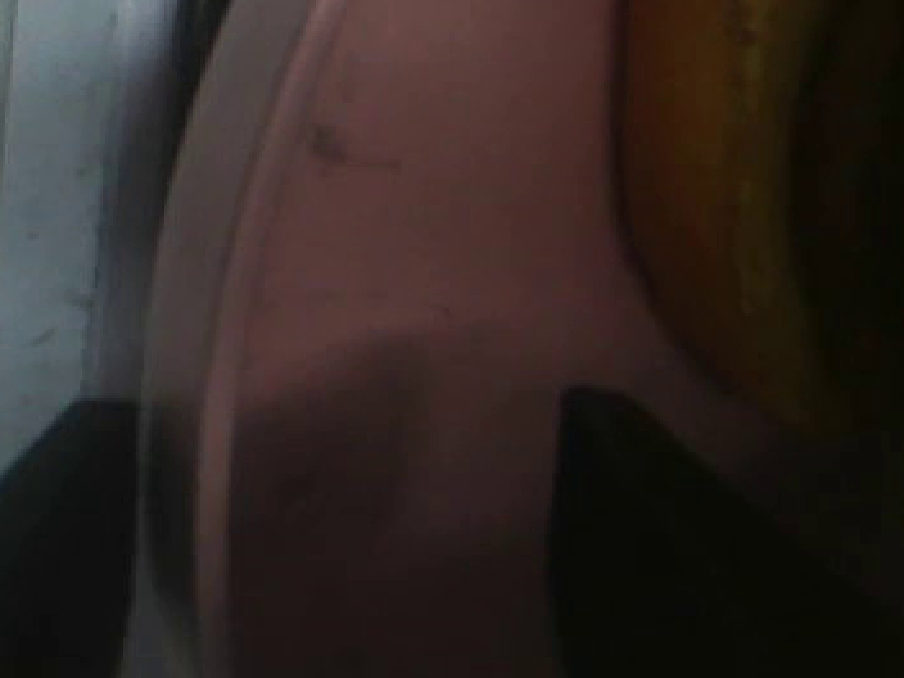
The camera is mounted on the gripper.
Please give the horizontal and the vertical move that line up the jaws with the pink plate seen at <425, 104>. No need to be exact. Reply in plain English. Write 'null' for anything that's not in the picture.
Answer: Needs 1 cm to the right and 2 cm up to point at the pink plate seen at <425, 104>.
